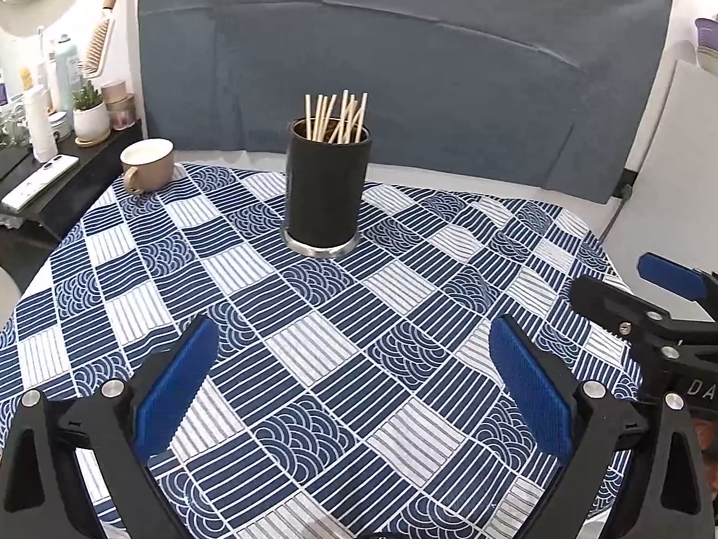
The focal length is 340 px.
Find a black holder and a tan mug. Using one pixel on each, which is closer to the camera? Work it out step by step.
Black holder: at (324, 174), depth ≈ 39.1 cm
Tan mug: at (148, 162), depth ≈ 49.0 cm
Comparison: 39.1 < 49.0
Answer: black holder
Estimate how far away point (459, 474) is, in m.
0.239
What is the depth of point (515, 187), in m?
0.720
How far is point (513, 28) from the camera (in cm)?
50.9
